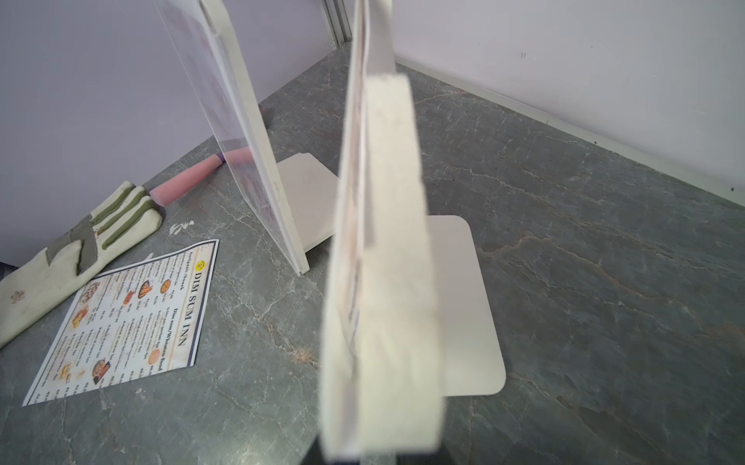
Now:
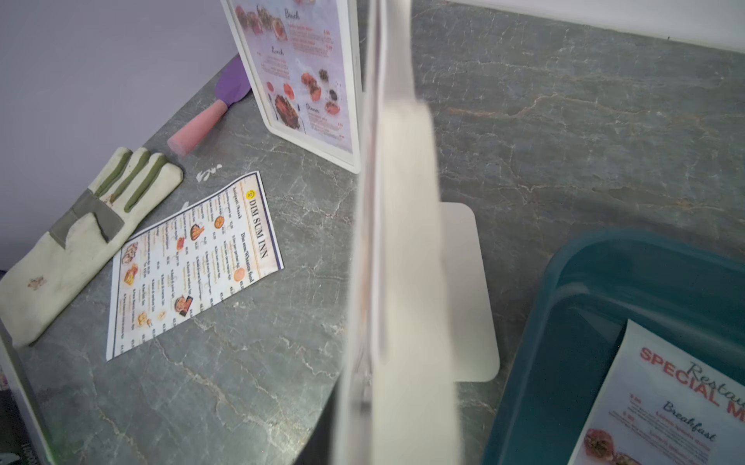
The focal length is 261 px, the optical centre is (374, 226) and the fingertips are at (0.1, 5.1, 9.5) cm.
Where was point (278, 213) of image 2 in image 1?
[215, 295]
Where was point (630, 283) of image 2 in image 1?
out of view
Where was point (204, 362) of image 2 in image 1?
[86, 449]
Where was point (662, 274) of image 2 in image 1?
out of view
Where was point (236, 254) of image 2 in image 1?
[161, 331]
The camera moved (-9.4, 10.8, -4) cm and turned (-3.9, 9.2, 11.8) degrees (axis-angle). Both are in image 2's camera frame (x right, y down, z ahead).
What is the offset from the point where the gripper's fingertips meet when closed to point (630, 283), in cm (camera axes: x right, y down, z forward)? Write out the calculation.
Match in image 1: out of view, so can't triangulate
Estimated depth ≈ 19.6 cm
Right of the camera ≈ 19.3 cm
Down from the camera ≈ 4.1 cm
Offset = (right, down, depth) - fingertips = (19.3, 4.1, 19.6) - (0.1, 5.1, 9.5) = (19.2, -1.0, 10.1) cm
Would the fingertips close on that exact spot? no
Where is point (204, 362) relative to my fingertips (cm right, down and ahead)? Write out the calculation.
Match in image 1: (86, 449)
Lens distortion: small
Without the rotation = (86, 449) rotated by (3.9, -9.2, -11.8) degrees = (62, 524)
Shift in y = 524 - 362 = 162 px
Pixels from centre = 524 - 226 = 298 px
Depth = (focal length × move down - pixels from centre × move ahead) / shift = (261 × 10.8 - 298 × (-4)) / 162 = (2818.8 - (-1192)) / 162 = 4010.8 / 162 = 24.8 cm
Right of the camera ≈ -16.2 cm
Down from the camera ≈ 12.1 cm
Offset = (right, down, depth) - fingertips = (-16.2, 12.1, 24.8) - (0.1, 5.1, 9.5) = (-16.3, 7.0, 15.3) cm
Would the fingertips close on that exact spot? no
